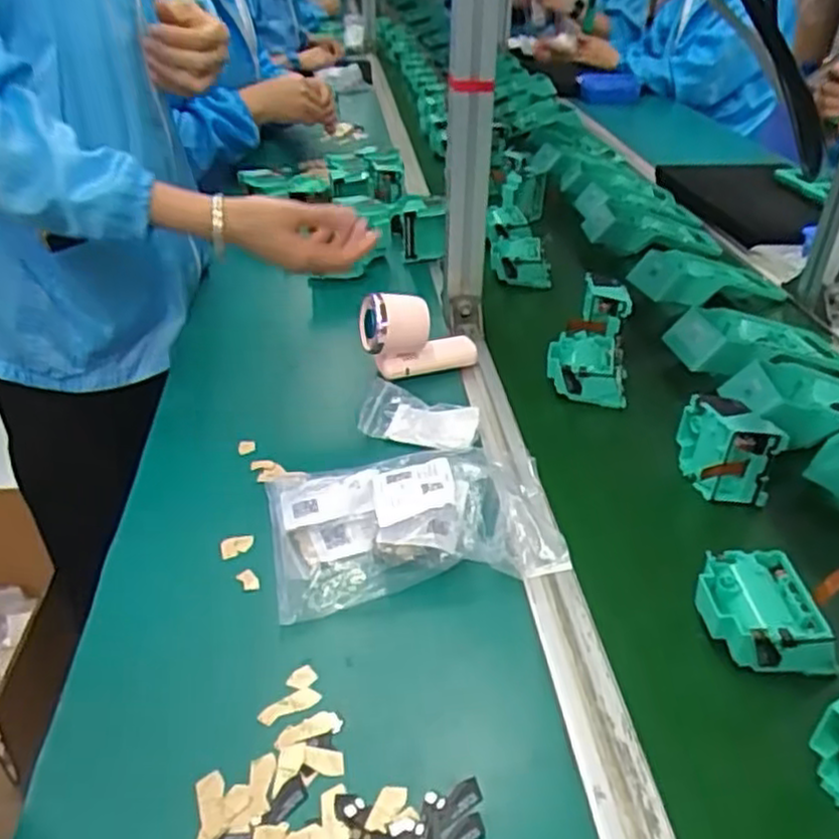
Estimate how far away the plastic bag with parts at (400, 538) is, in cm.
56.2
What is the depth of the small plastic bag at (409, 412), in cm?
69.2
